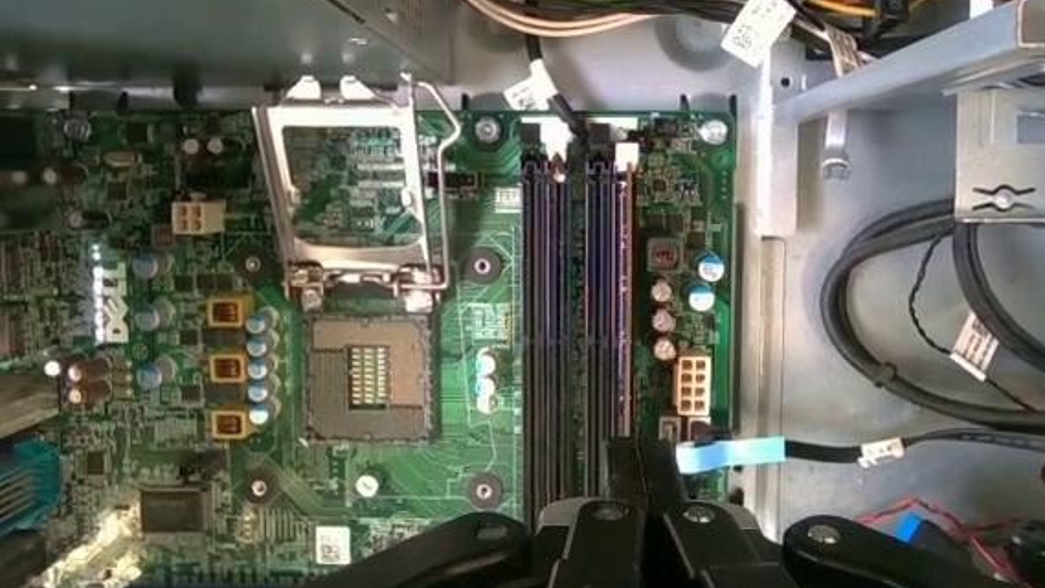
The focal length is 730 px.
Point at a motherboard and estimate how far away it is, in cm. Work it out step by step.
Location: (247, 416)
Endpoints: (22, 389), (733, 387)
Apparent size = sqrt((733 - 22)^2 + (389 - 387)^2) = 711 px
Actual size: about 23.2 cm
Distance from the camera = focal length * actual size / apparent size = 730 * 23.2 / 711 = 23.8 cm
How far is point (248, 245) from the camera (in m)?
0.235
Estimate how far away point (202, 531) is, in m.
0.242
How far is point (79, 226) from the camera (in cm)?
22.6
